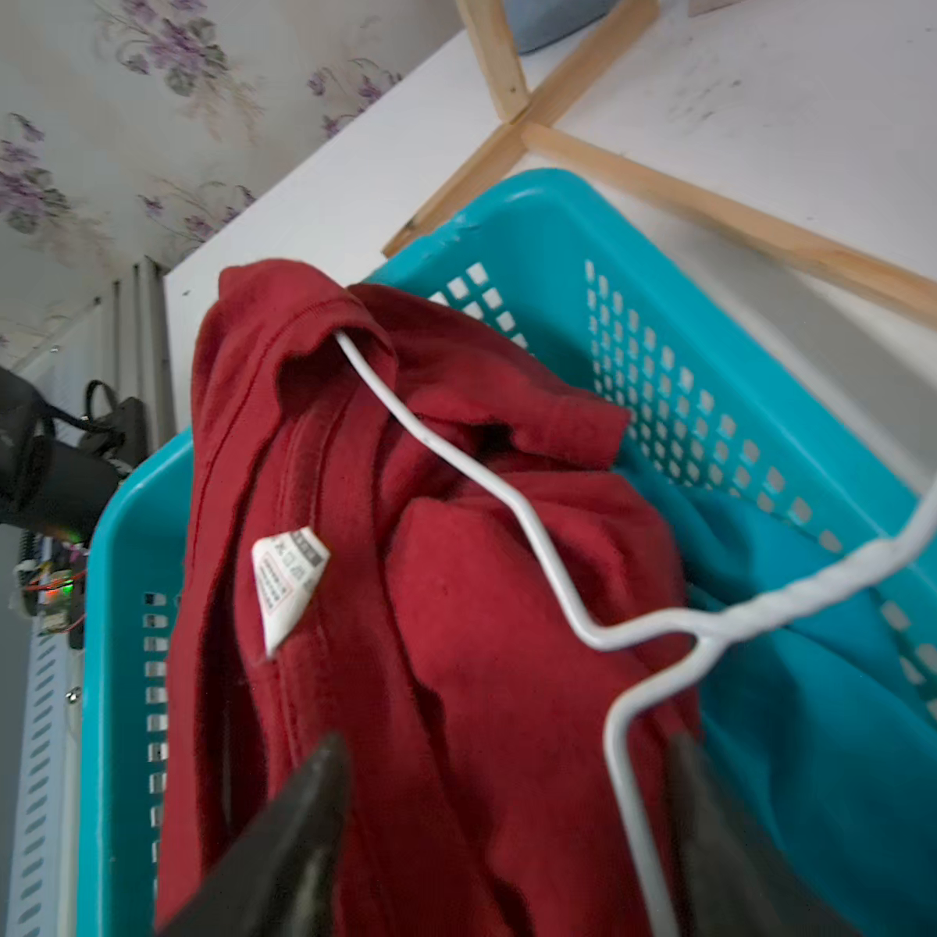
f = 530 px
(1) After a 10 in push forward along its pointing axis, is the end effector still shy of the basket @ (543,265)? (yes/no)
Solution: no
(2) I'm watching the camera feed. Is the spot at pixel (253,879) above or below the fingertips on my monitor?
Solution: below
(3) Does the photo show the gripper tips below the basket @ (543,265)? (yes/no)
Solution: yes
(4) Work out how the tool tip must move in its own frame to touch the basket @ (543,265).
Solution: right: 1.7 cm, up: 5.8 cm and forward: 18.2 cm
